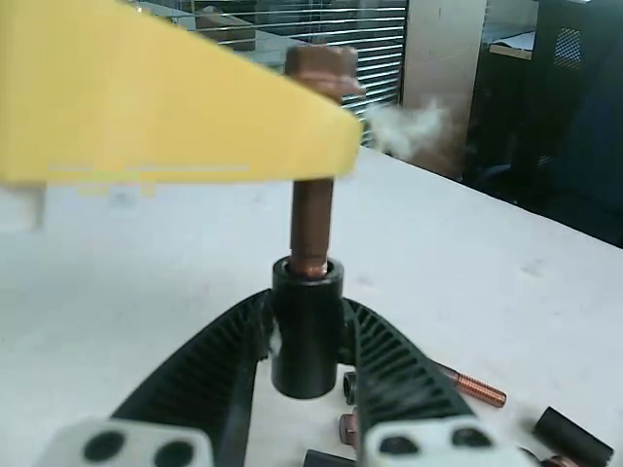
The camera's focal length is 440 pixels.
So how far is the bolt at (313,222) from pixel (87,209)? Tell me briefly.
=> Roughly 0.332 m.
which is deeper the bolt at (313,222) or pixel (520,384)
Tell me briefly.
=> My answer is pixel (520,384).
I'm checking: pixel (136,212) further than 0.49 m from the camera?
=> No.
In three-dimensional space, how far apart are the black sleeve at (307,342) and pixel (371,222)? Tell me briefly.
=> I'd say 0.289 m.
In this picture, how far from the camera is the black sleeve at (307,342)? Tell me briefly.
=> Roughly 0.123 m from the viewpoint.
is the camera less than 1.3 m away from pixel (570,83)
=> Yes.
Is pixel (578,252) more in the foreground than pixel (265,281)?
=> No.
